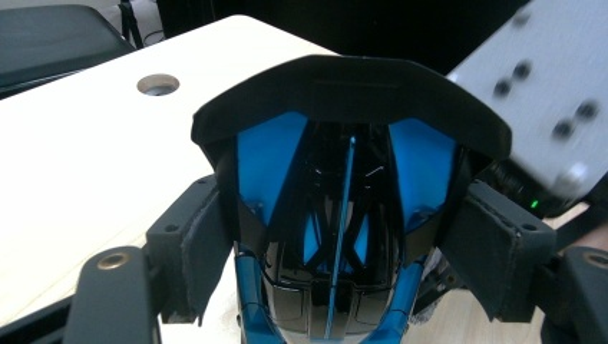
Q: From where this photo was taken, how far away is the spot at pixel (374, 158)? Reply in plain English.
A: I'd estimate 7.4 cm.
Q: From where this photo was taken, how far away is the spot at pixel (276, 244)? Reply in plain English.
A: I'd estimate 8.3 cm.
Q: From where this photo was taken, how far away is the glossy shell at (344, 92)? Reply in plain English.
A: I'd estimate 6.4 cm.
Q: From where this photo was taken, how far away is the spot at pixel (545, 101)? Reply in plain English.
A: I'd estimate 9.6 cm.
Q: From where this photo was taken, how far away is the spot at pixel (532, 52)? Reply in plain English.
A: I'd estimate 9.8 cm.
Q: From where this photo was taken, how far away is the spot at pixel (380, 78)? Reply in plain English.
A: I'd estimate 6.2 cm.
